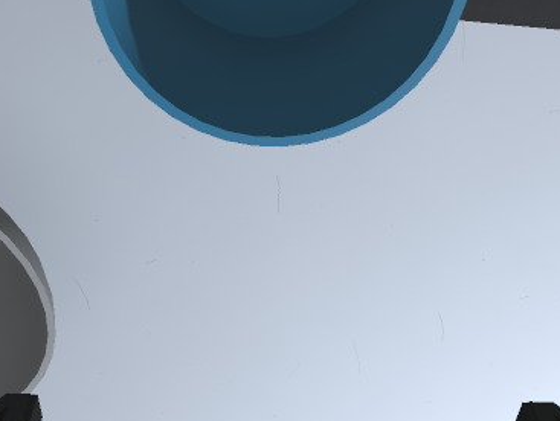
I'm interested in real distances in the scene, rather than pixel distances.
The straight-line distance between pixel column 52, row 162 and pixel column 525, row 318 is 23.2 cm.
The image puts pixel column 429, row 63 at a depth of 17.5 cm.
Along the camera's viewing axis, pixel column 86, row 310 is 32.5 cm out.
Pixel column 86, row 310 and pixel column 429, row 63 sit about 21.8 cm from each other.
